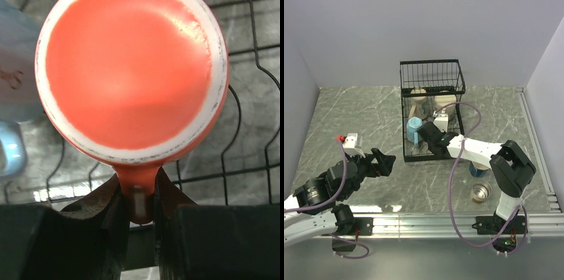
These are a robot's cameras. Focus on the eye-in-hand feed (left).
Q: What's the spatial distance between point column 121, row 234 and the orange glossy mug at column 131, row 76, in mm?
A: 62 mm
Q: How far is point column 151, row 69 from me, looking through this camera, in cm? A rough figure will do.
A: 7 cm
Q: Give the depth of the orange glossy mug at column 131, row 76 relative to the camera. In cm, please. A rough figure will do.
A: 7 cm
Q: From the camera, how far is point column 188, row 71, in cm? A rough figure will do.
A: 6 cm
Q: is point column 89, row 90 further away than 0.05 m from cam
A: Yes
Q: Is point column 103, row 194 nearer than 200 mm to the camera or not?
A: Yes
